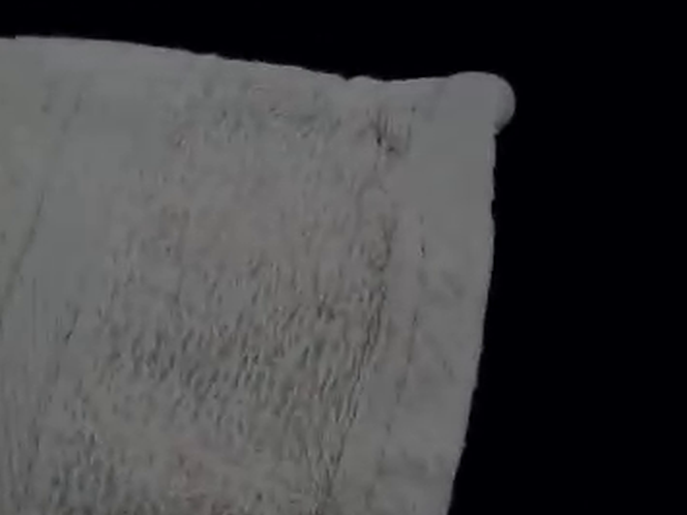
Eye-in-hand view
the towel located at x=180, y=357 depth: 175 millimeters
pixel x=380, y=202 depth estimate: 180 millimeters
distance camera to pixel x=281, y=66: 196 millimeters
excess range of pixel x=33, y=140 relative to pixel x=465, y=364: 33 millimeters
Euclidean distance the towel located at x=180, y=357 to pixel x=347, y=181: 41 millimeters
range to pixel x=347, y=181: 183 millimeters
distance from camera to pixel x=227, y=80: 197 millimeters
